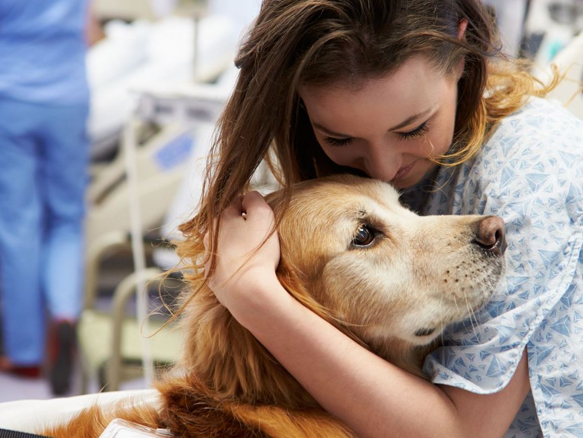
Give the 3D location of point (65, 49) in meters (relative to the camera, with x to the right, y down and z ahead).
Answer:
(-1.08, -0.81, 3.37)

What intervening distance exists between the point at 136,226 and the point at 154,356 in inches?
19.4

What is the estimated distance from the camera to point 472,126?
3.79 ft

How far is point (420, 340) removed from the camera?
1.10 meters

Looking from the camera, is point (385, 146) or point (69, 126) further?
point (69, 126)

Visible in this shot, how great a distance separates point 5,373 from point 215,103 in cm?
190

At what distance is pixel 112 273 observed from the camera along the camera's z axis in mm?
4155

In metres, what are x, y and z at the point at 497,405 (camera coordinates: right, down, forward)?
(0.29, 0.26, 0.97)

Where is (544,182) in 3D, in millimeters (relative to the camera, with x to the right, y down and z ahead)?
(364, -53, 986)

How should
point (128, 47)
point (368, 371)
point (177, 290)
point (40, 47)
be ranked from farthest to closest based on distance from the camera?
point (128, 47) → point (40, 47) → point (177, 290) → point (368, 371)

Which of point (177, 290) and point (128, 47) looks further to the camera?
point (128, 47)

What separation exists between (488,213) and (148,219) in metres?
2.91

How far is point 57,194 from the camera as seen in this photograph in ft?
11.6

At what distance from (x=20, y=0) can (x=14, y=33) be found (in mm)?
170

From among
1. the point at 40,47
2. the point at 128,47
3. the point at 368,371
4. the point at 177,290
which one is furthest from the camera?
the point at 128,47

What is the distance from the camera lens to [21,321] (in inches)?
135

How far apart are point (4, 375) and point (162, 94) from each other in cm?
180

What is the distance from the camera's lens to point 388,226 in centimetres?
114

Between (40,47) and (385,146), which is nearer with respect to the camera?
(385,146)

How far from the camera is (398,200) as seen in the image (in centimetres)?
123

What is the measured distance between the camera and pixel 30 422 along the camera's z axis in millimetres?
1221

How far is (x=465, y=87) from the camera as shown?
3.86 feet

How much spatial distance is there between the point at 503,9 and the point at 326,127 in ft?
7.28
